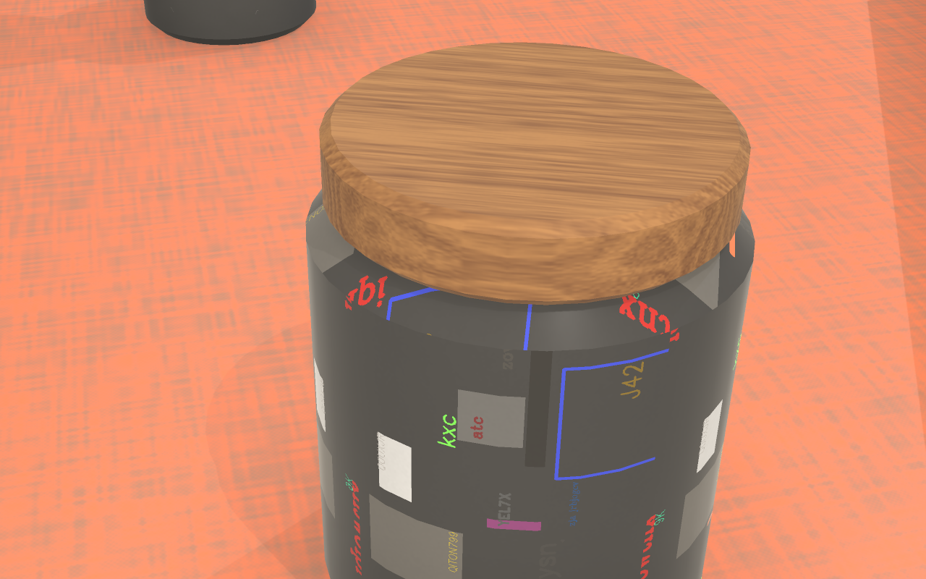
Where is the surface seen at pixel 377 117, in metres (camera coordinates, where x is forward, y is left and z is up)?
(0.217, 0.015, 0.029)

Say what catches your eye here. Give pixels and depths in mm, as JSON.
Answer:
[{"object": "jar", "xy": [525, 315], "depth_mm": 196}]

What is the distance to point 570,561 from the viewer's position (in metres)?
0.220

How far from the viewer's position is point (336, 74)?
48.6cm

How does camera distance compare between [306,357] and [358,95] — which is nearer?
[358,95]

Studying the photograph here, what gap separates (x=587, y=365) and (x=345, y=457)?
0.177ft

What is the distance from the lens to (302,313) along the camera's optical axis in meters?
0.349

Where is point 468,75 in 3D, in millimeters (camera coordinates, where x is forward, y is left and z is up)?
(233, -1, 39)

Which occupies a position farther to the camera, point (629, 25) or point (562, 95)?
point (629, 25)

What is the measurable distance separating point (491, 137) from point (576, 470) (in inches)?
2.23

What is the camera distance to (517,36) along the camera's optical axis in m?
0.522

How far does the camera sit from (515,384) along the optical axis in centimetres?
19.9

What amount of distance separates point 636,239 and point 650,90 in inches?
1.87

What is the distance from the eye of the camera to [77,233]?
1.258 feet

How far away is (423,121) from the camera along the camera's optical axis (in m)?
0.217

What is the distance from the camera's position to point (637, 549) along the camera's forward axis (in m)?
0.225

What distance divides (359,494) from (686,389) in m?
0.062

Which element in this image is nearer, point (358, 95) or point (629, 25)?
point (358, 95)
